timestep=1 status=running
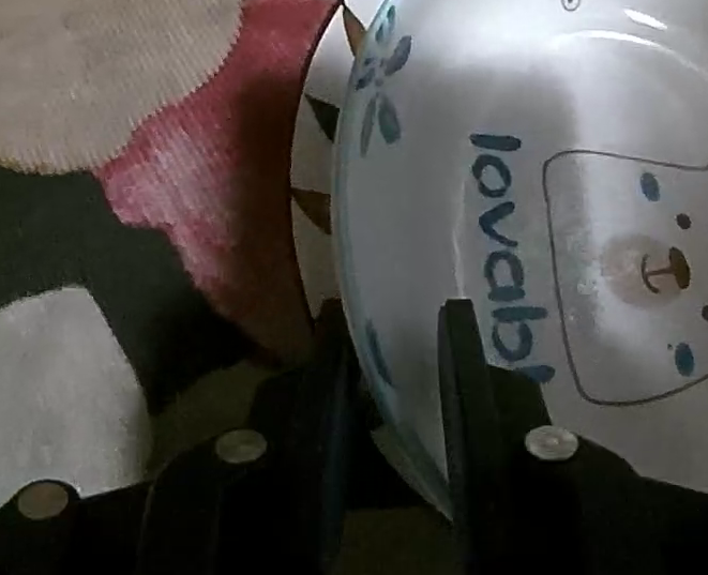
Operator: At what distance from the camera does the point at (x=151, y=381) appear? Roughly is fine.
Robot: 16 cm
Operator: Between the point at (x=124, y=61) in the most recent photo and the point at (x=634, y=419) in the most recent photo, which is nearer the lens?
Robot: the point at (x=634, y=419) in the most recent photo
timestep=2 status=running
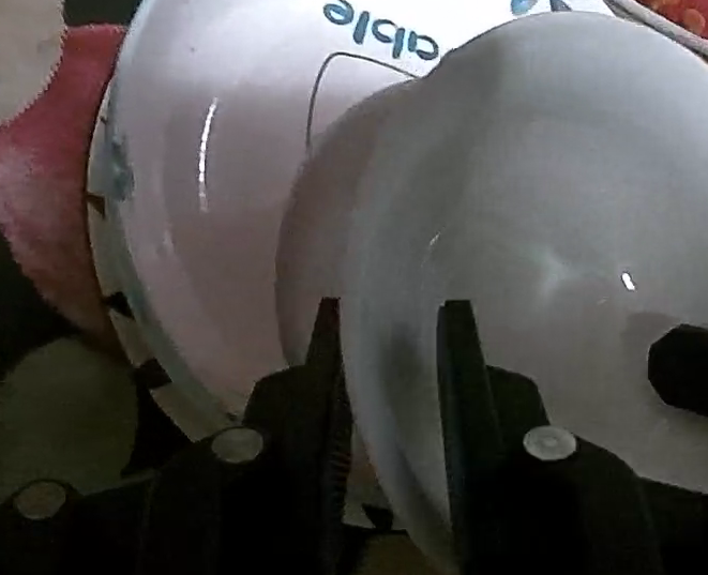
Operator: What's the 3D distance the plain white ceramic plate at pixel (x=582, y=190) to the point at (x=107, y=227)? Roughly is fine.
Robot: 11 cm
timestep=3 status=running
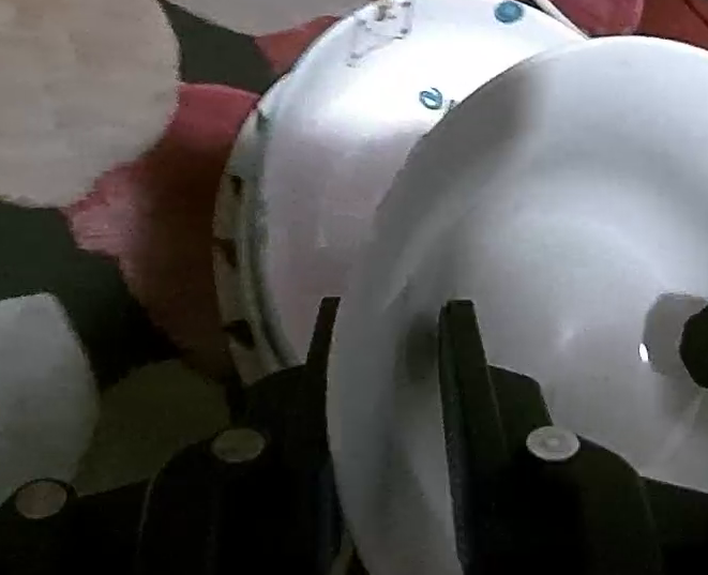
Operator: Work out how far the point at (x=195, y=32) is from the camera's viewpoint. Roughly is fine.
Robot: 25 cm
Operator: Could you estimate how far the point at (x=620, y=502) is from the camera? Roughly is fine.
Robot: 7 cm
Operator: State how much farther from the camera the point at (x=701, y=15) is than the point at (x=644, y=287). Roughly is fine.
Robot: 25 cm
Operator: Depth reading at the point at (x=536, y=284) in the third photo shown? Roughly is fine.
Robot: 14 cm
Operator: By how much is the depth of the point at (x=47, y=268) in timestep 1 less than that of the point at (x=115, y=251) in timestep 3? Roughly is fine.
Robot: 6 cm
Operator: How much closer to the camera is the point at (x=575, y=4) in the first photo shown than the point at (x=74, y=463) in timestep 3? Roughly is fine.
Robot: 5 cm
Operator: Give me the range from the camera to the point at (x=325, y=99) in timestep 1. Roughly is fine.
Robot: 14 cm
